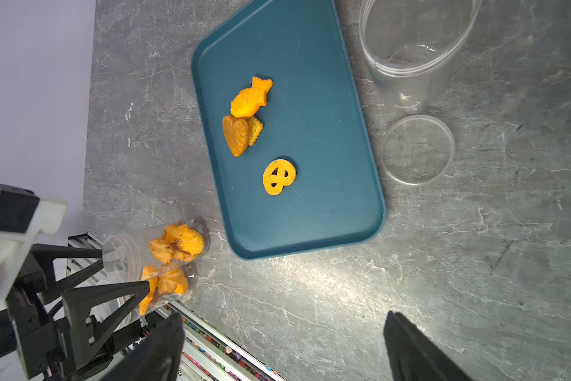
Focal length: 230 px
Query: Would the teal tray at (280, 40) remain out ahead of the end effector after it moves 60 centimetres forward? (yes/no)
Result: no
Query: how much to move the arm left or right and up or down so it lines up with the teal tray
(Unit: centimetres) Count right and down as positive.
Result: -1, -12
